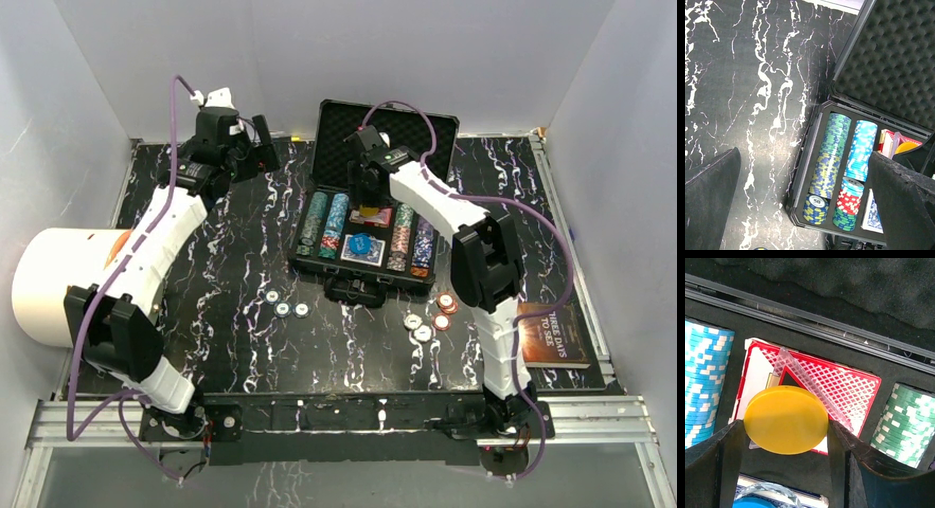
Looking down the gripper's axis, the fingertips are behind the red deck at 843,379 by 2.9 centimetres.
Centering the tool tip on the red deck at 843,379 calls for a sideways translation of 3.8 centimetres right.
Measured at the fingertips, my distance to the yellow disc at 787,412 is 1.1 centimetres.
